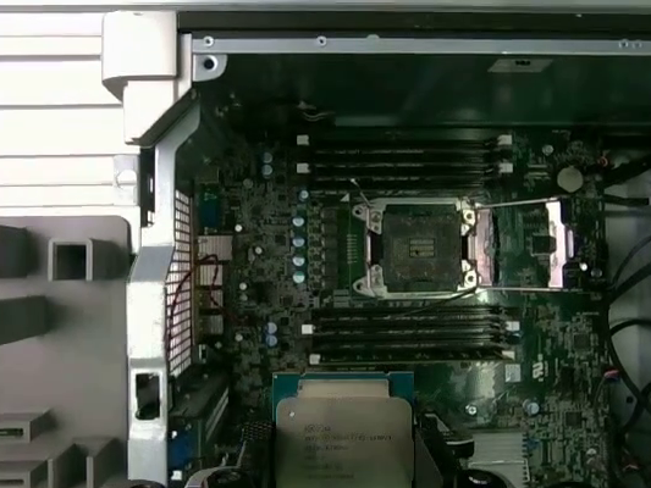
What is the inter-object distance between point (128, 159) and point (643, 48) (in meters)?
0.24

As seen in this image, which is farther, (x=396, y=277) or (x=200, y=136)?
(x=396, y=277)

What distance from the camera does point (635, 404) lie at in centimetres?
36.6

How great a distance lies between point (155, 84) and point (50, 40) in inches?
9.33

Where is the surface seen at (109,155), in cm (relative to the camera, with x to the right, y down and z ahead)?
(-17.0, -6.9, 37.6)

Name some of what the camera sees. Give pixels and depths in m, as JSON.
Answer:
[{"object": "socket", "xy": [420, 248], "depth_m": 0.362}, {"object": "motherboard", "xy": [536, 381], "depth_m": 0.364}]

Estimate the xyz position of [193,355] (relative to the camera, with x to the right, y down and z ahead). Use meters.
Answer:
(-0.088, 0.074, 0.318)

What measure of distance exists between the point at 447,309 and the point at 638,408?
163mm

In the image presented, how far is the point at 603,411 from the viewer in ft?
1.20

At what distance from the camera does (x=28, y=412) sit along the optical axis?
0.35 meters

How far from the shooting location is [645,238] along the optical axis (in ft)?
1.27

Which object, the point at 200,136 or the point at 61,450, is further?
the point at 61,450

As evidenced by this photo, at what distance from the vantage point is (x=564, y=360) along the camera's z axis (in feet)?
1.20

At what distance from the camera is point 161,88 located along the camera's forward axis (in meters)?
0.21

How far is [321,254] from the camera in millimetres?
358

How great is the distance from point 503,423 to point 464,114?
0.752 ft

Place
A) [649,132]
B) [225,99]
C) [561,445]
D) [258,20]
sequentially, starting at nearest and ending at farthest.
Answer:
[258,20], [225,99], [561,445], [649,132]

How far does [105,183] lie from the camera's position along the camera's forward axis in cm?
37.5
